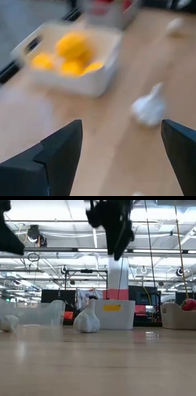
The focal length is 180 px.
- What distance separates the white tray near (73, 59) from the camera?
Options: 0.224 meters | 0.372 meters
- 0.372 meters
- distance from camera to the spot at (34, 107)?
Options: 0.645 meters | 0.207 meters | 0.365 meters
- 0.365 meters
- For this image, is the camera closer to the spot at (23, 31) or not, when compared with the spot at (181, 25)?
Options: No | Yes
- No
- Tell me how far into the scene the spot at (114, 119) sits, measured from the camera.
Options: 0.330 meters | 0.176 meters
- 0.330 meters
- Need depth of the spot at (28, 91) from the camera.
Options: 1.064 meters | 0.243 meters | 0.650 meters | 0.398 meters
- 0.398 meters
